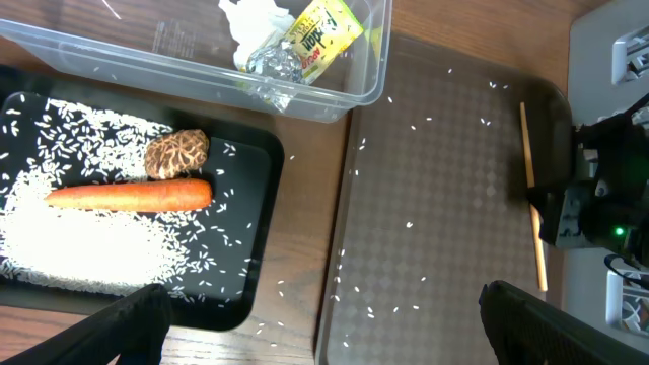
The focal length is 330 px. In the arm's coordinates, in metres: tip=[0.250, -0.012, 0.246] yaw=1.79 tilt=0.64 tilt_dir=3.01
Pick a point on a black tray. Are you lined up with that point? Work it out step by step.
Black tray: pixel (255, 264)
Where the gripper would land, going straight down: (265, 248)
Error right in the image: about -0.011 m
Error up in the image: about -0.015 m
Image right, in the arm's axes = (cos(yaw), sin(yaw)) = (cos(1.79), sin(1.79)) = (-0.217, 0.976)
Image up, in the arm's axes = (-sin(yaw), cos(yaw)) = (-0.976, -0.217)
Move = error right * image right + error up * image up = -0.011 * (-0.217, 0.976) + (-0.015) * (-0.976, -0.217) = (0.017, -0.007) m
Target = tip + move = (0.250, -0.012) + (0.017, -0.007) = (0.267, -0.019) m
Length of the move = sqrt(0.017^2 + (-0.007)^2) = 0.018 m
Lined up (within 0.02 m)? 0.018 < 0.02, so yes
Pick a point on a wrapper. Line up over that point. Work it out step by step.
Wrapper: pixel (266, 62)
Where the gripper would land, going straight down: (265, 248)
Error right in the image: about -0.010 m
Error up in the image: about 0.173 m
Image right, in the arm's axes = (cos(yaw), sin(yaw)) = (cos(1.79), sin(1.79)) = (-0.217, 0.976)
Image up, in the arm's axes = (-sin(yaw), cos(yaw)) = (-0.976, -0.217)
Move = error right * image right + error up * image up = -0.010 * (-0.217, 0.976) + 0.173 * (-0.976, -0.217) = (-0.167, -0.047) m
Target = tip + move = (0.250, -0.012) + (-0.167, -0.047) = (0.083, -0.059) m
Length of the move = sqrt((-0.167)^2 + (-0.047)^2) = 0.173 m
Lined up before the move (within 0.02 m)? 0.173 >= 0.02, so no
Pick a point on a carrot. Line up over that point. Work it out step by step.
Carrot: pixel (127, 195)
Where the gripper would land, going straight down: (265, 248)
Error right in the image: about -0.125 m
Error up in the image: about 0.048 m
Image right, in the arm's axes = (cos(yaw), sin(yaw)) = (cos(1.79), sin(1.79)) = (-0.217, 0.976)
Image up, in the arm's axes = (-sin(yaw), cos(yaw)) = (-0.976, -0.217)
Move = error right * image right + error up * image up = -0.125 * (-0.217, 0.976) + 0.048 * (-0.976, -0.217) = (-0.020, -0.132) m
Target = tip + move = (0.250, -0.012) + (-0.020, -0.132) = (0.230, -0.144) m
Length of the move = sqrt((-0.020)^2 + (-0.132)^2) = 0.134 m
Lined up before the move (within 0.02 m)? 0.134 >= 0.02, so no
